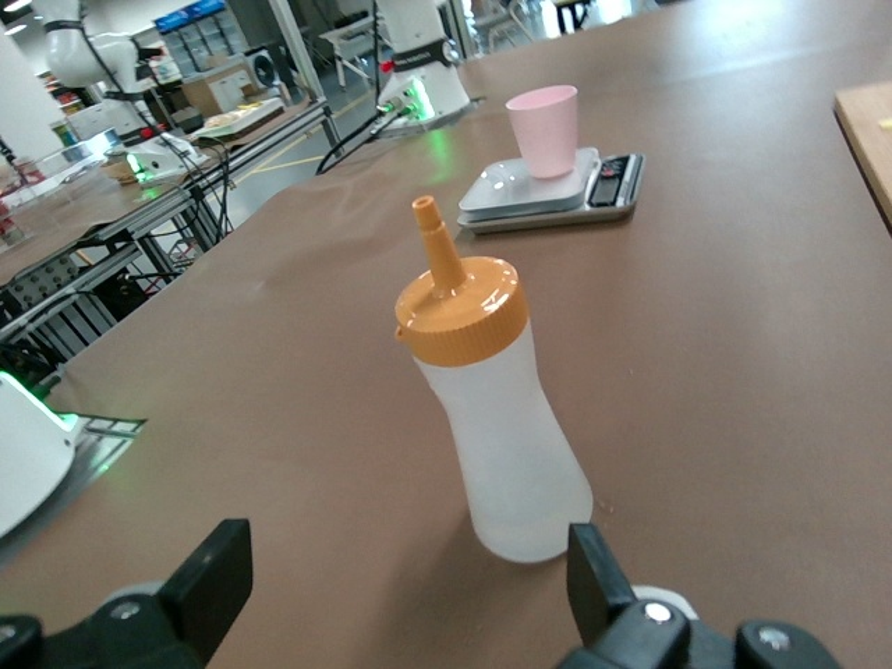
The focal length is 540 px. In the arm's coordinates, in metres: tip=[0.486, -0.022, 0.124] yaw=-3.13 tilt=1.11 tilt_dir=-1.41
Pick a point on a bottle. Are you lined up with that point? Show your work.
Bottle: at (463, 314)
Going straight down, the gripper lands: below the image
Error right in the image ~ 0.026 m
Error up in the image ~ 0.071 m
Image right, in the arm's axes = (cos(yaw), sin(yaw)) = (cos(-3.13), sin(-3.13)) = (-1.000, -0.012)
Image up, in the arm's axes = (-sin(yaw), cos(yaw)) = (0.012, -1.000)
Move = error right * image right + error up * image up = 0.026 * (-1.000, -0.012) + 0.071 * (0.012, -1.000) = (-0.025, -0.071) m
Goal = tip + move = (0.486, -0.022) + (-0.025, -0.071) = (0.461, -0.093) m
Length of the move = sqrt((-0.025)**2 + (-0.071)**2) = 0.075 m
Lined up (within 0.02 m)? 0.075 >= 0.02, so no
